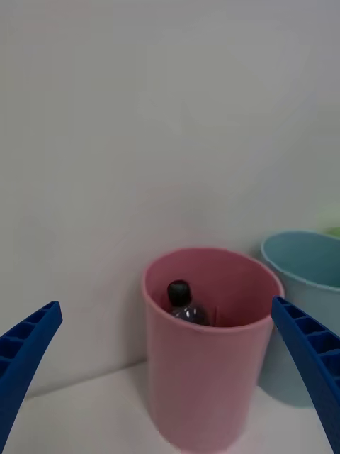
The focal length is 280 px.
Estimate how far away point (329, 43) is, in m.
0.38
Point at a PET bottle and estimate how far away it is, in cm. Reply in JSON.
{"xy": [185, 306], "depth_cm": 37.6}
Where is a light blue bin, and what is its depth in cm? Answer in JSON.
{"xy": [305, 298], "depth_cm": 33.1}
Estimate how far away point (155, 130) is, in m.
0.34
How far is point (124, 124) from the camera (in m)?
0.32
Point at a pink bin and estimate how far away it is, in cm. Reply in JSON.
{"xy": [205, 354], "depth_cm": 27.6}
